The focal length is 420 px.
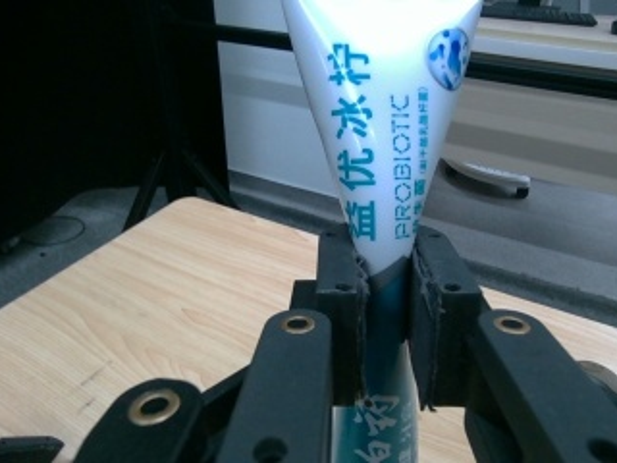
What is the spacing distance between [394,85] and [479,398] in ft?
0.198

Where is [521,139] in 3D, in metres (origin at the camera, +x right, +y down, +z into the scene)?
(0.655, -0.281, 1.232)

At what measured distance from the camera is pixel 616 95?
822 mm

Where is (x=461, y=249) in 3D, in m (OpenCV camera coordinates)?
(0.559, 0.067, 1.481)

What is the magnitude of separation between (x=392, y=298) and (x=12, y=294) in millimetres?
1549

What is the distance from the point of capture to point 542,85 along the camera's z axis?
2.843ft

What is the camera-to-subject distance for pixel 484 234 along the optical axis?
1554 millimetres

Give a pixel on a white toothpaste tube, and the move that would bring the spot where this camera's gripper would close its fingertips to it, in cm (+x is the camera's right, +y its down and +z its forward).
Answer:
(380,126), offset (-0.4, -2.9, -2.9)

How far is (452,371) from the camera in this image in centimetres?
7.8

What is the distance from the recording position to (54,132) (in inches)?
54.10

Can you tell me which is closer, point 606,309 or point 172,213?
point 172,213

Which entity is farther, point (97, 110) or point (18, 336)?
point (97, 110)

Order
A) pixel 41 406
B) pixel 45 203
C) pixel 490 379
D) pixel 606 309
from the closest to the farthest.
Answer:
pixel 490 379, pixel 41 406, pixel 606 309, pixel 45 203

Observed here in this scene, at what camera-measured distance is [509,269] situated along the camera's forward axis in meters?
1.389

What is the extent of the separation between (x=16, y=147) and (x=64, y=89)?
0.736ft

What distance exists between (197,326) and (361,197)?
1.202 feet

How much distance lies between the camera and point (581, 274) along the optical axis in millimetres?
1360

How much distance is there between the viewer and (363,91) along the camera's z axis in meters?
0.081
